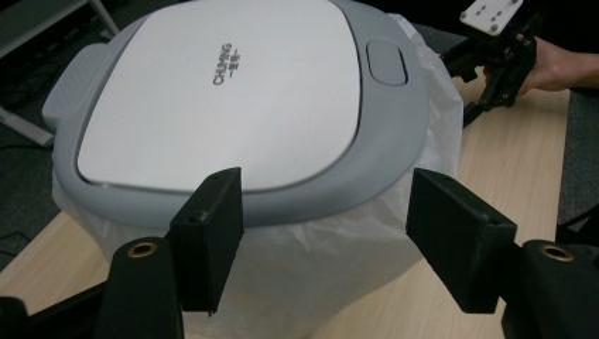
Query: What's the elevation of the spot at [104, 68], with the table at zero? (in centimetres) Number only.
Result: 25.2
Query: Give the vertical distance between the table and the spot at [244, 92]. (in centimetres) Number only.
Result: 25.0
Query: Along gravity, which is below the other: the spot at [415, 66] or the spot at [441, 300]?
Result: spot at [441, 300]
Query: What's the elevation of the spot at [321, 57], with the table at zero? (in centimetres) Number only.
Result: 24.9
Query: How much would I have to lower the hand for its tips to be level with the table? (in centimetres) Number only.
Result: 26.8
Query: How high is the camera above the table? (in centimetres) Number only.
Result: 36.8
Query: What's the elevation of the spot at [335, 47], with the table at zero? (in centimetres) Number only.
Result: 24.9
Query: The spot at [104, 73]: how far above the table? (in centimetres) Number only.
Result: 25.2
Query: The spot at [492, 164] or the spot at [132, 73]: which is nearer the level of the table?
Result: spot at [492, 164]
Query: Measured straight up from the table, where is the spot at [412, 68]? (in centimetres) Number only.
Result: 24.5
